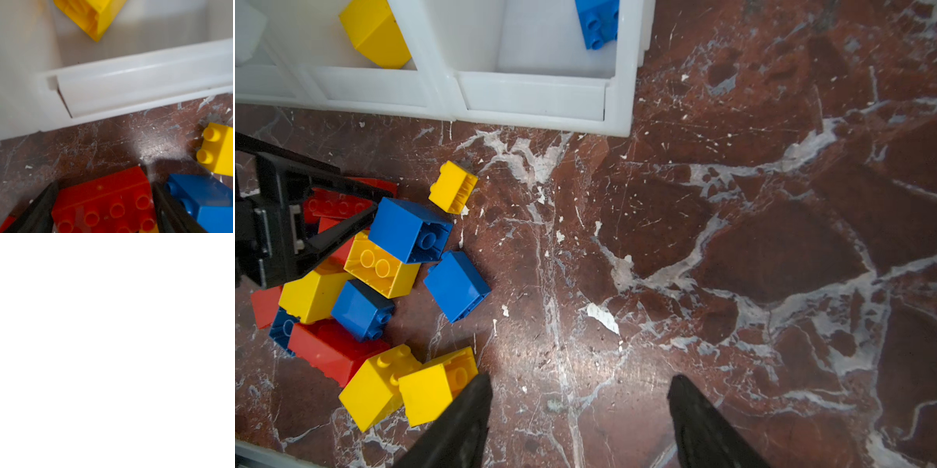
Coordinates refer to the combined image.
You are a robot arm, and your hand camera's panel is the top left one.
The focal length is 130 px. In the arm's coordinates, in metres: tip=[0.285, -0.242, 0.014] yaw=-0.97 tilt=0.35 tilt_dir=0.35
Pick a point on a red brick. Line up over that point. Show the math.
Red brick: pixel (101, 203)
Where the gripper would land: (104, 191)
Error right in the picture ≈ -0.003 m
Error up in the picture ≈ 0.004 m
Picture right, in the arm's axes = (cos(yaw), sin(yaw)) = (cos(-0.97), sin(-0.97)) = (0.565, -0.825)
Picture up, in the arm's axes = (-sin(yaw), cos(yaw)) = (0.825, 0.565)
Move = error right × picture right + error up × picture up = -0.003 × (0.565, -0.825) + 0.004 × (0.825, 0.565) = (0.002, 0.005) m
New position = tip + move = (0.285, -0.242) + (0.002, 0.005) = (0.287, -0.237) m
Length of the move = √(0.002² + 0.005²) = 0.005 m
Lined up before the move (within 0.02 m)? 0.005 < 0.02, so yes
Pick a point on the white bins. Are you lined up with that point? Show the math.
White bins: pixel (161, 80)
Where the gripper would land: (104, 191)
Error right in the picture ≈ 0.019 m
Error up in the picture ≈ 0.069 m
Picture right, in the arm's axes = (cos(yaw), sin(yaw)) = (cos(-0.97), sin(-0.97)) = (0.565, -0.825)
Picture up, in the arm's axes = (-sin(yaw), cos(yaw)) = (0.825, 0.565)
Move = error right × picture right + error up × picture up = 0.019 × (0.565, -0.825) + 0.069 × (0.825, 0.565) = (0.068, 0.023) m
New position = tip + move = (0.285, -0.242) + (0.068, 0.023) = (0.353, -0.219) m
Length of the move = √(0.068² + 0.023²) = 0.072 m
Lined up (within 0.02 m)? 0.072 ≥ 0.02, so no
